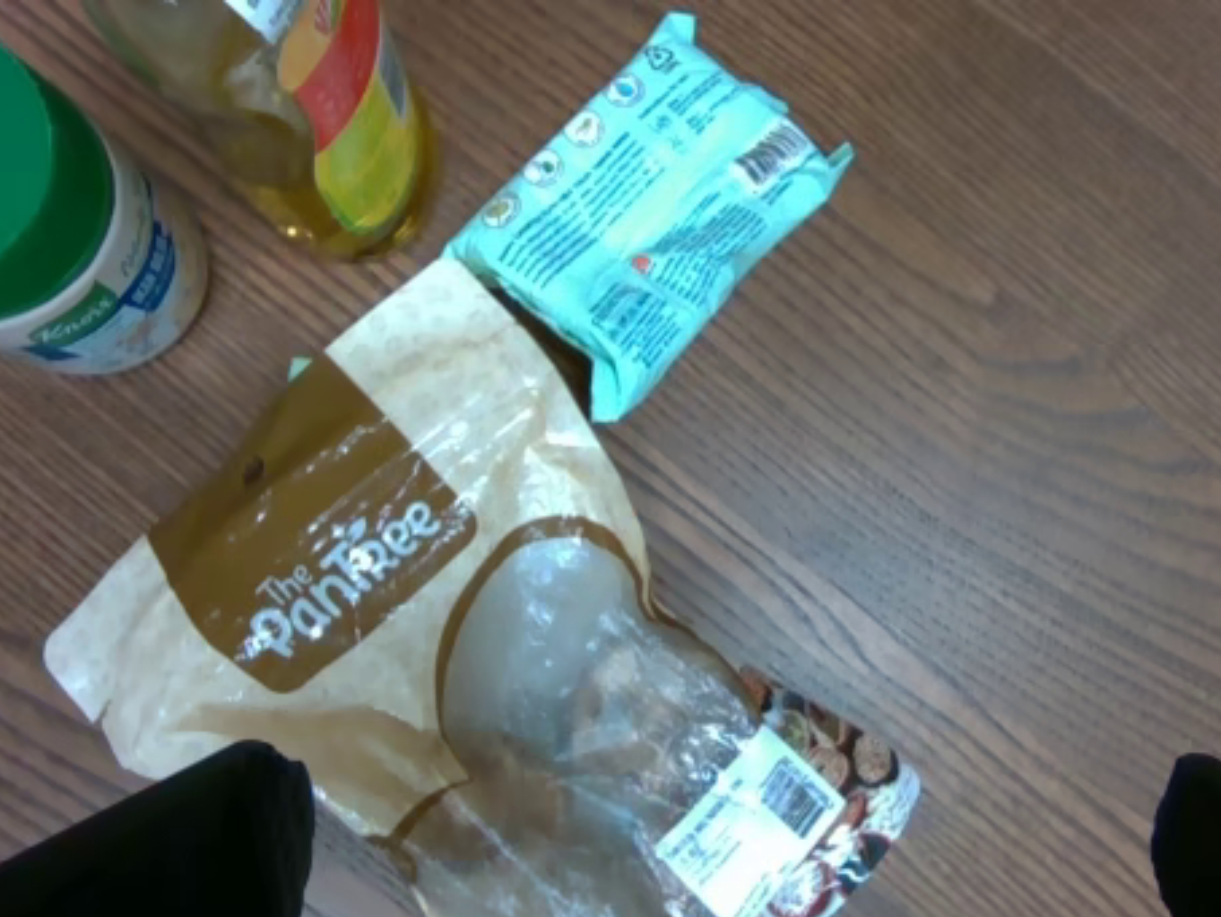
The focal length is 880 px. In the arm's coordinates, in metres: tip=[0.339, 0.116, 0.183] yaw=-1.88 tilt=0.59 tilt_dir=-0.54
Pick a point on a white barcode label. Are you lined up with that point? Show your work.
White barcode label: at (781, 149)
Spot straight below the gripper: (630, 662)
Offset right in the image ≈ 0.046 m
Offset up in the image ≈ 0.164 m
Image right, in the arm's axes = (cos(yaw), sin(yaw)) = (cos(-1.88), sin(-1.88)) = (-0.304, -0.953)
Image up, in the arm's axes = (-sin(yaw), cos(yaw)) = (0.953, -0.304)
Move = offset right × image right + offset up × image up = 0.046 × (-0.304, -0.953) + 0.164 × (0.953, -0.304) = (0.142, -0.094) m
New position = tip + move = (0.339, 0.116) + (0.142, -0.094) = (0.481, 0.022) m
Distance to move = √(0.142² + (-0.094)²) = 0.170 m
Lined up (within 0.02 m)? 0.170 ≥ 0.02, so no
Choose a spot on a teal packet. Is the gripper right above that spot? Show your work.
Teal packet: at (619, 237)
Spot straight below the gripper: (630, 662)
Offset right in the image ≈ -0.005 m
Offset up in the image ≈ 0.128 m
Image right, in the arm's axes = (cos(yaw), sin(yaw)) = (cos(-1.88), sin(-1.88)) = (-0.304, -0.953)
Image up, in the arm's axes = (-sin(yaw), cos(yaw)) = (0.953, -0.304)
Move = offset right × image right + offset up × image up = -0.005 × (-0.304, -0.953) + 0.128 × (0.953, -0.304) = (0.124, -0.034) m
New position = tip + move = (0.339, 0.116) + (0.124, -0.034) = (0.463, 0.082) m
Distance to move = √(0.124² + (-0.034)²) = 0.129 m
Lined up (within 0.02 m)? 0.129 ≥ 0.02, so no
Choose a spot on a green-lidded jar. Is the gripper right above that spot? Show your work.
Green-lidded jar: at (28, 243)
Spot straight below the gripper: (630, 662)
Offset right in the image ≈ -0.140 m
Offset up in the image ≈ 0.097 m
Image right, in the arm's axes = (cos(yaw), sin(yaw)) = (cos(-1.88), sin(-1.88)) = (-0.304, -0.953)
Image up, in the arm's axes = (-sin(yaw), cos(yaw)) = (0.953, -0.304)
Move = offset right × image right + offset up × image up = -0.140 × (-0.304, -0.953) + 0.097 × (0.953, -0.304) = (0.135, 0.104) m
New position = tip + move = (0.339, 0.116) + (0.135, 0.104) = (0.474, 0.220) m
Distance to move = √(0.135² + 0.104²) = 0.170 m
Lined up (within 0.02 m)? 0.170 ≥ 0.02, so no
